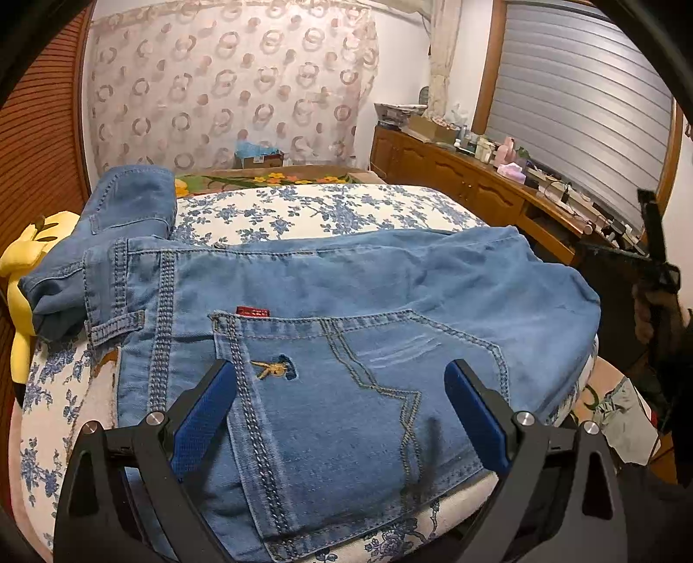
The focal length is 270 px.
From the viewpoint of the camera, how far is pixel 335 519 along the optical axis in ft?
0.261

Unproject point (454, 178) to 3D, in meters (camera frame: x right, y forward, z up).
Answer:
(0.684, 1.395, 0.671)

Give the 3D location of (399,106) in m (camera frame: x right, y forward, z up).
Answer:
(0.455, 1.640, 1.392)

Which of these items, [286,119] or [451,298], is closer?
[451,298]

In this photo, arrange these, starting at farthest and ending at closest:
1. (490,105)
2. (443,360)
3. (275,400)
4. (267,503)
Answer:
(490,105), (443,360), (275,400), (267,503)

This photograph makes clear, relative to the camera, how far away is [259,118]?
1.557m

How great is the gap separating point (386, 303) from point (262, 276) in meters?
0.091

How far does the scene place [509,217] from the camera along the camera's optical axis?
112.6 cm

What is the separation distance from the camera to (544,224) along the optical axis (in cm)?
99.8

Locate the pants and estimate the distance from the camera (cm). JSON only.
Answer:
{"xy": [347, 312], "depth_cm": 17.9}

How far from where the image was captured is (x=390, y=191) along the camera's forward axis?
46.4cm

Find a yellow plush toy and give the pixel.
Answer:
(22, 260)

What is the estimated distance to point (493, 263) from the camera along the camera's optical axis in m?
0.266

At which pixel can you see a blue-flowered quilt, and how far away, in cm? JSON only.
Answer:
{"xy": [312, 212], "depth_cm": 34.5}

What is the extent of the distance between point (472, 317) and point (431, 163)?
1647 mm

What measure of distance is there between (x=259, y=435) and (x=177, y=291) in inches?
3.80

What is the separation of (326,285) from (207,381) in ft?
0.391

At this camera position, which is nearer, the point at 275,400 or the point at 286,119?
the point at 275,400

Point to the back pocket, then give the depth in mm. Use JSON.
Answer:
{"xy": [355, 390], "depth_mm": 128}

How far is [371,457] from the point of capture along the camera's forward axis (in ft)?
0.325

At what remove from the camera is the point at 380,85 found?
5.468ft
